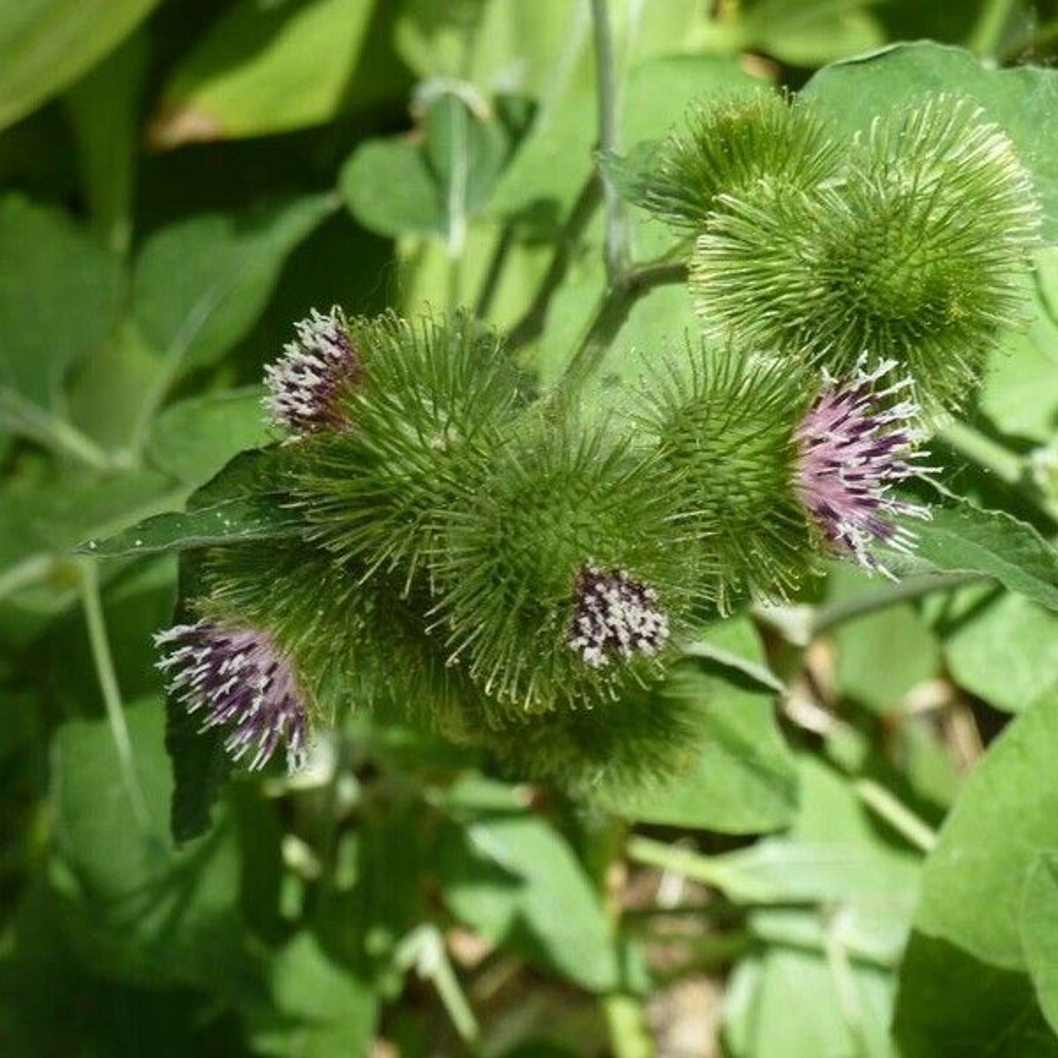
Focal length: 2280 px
Distance of the thistle-like bur near x=880, y=253 from the lens, in m? Use a full sentence.

Relative to the camera, the thistle-like bur near x=880, y=253 sits at a depth of 0.197m.

How far apart are the pink-purple flower tuft near x=861, y=462 and the thistle-like bur near x=880, y=253 in real space, point to point, in m? Use a full sentence.

The straight-line distance between the pink-purple flower tuft near x=861, y=462 and the thistle-like bur near x=880, y=253 is 0.020m.

Longest visible extent of the pink-purple flower tuft near x=861, y=462, in m? Use a full sentence.

Measured along its longest side, the pink-purple flower tuft near x=861, y=462 is about 0.018m.

Before the grasp: does the thistle-like bur near x=880, y=253 fit within a 0.054m grip aperture? True or false?

true

